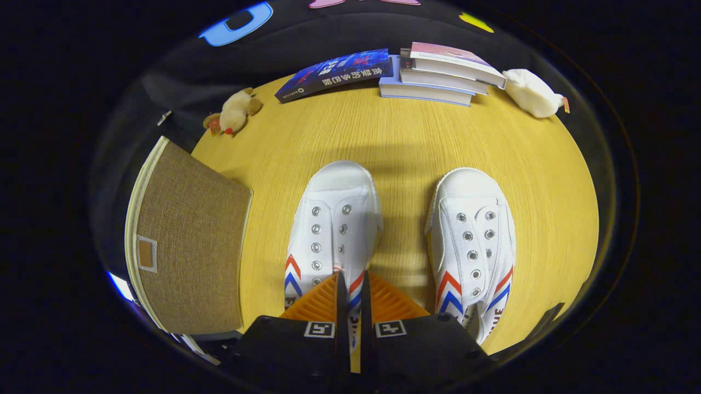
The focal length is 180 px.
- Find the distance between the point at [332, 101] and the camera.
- The point at [332, 101] sits about 29.6 cm away.
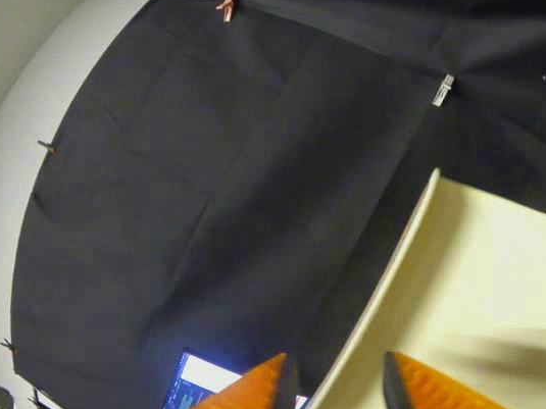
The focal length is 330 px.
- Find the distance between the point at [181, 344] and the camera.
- The point at [181, 344] sits about 84.6 cm away.
